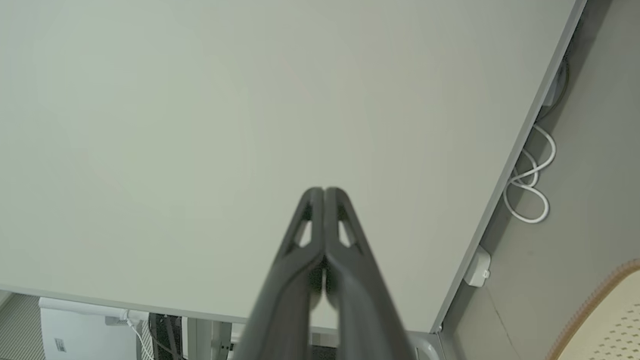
[request] Please tell me the depth of pixel (73,64) as seen from the camera.
[reply] 67.6 centimetres
[request] Judging from the image, how far is pixel (73,64) from pixel (551,66)?
[reply] 88.9 centimetres
[request] Quick one: depth of pixel (439,336)?
[reply] 112.6 centimetres
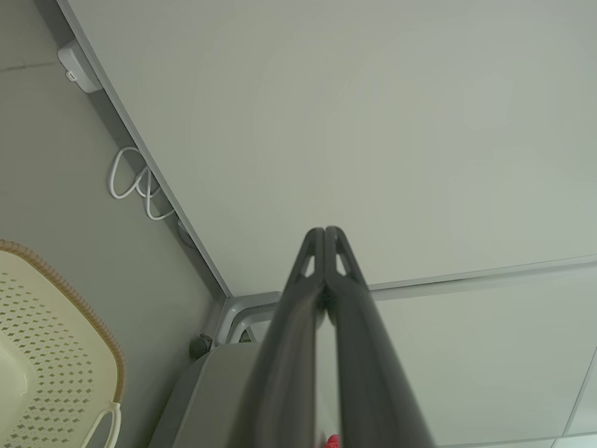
[request] Please tell me the depth of pixel (131,340) as seen from the camera.
[reply] 71.4 centimetres
[request] Judging from the image, how far is pixel (295,164) from pixel (359,17)?
[reply] 32.3 centimetres
[request] Quick one: depth of pixel (531,119)?
[reply] 58.5 centimetres
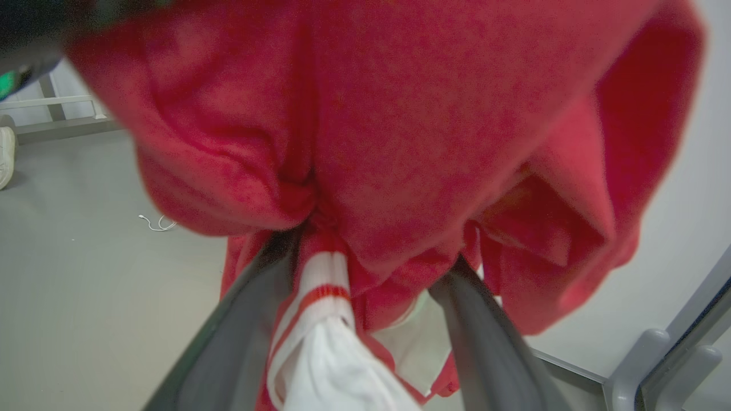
[request] Please tell me the depth of pixel (615,338) as seen from the camera.
[reply] 54.1 centimetres
[request] Judging from the image, how far is pixel (596,323) from pixel (559,374)?
[reply] 16.6 centimetres
[request] Quick one: depth of pixel (559,374)?
[reply] 62.4 centimetres
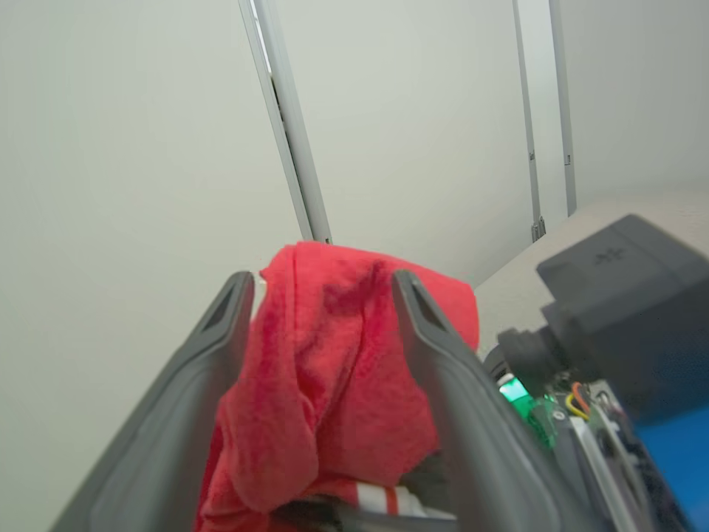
[request] Please tell me the depth of pixel (224,171) as seen from the camera.
[reply] 61.6 centimetres
[request] Judging from the image, how far is pixel (423,171) from pixel (32,253)?
[reply] 87.4 centimetres
[request] Quick one: depth of pixel (32,253)?
[reply] 44.3 centimetres
